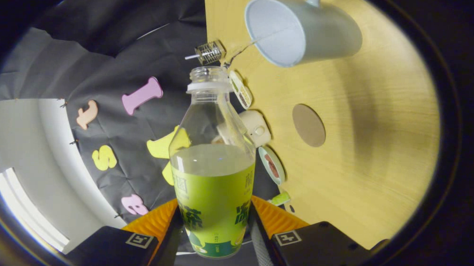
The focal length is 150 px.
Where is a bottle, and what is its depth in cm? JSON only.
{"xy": [213, 150], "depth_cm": 8.7}
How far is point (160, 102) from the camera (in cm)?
84.3
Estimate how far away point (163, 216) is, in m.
0.093
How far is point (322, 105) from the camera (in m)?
0.227
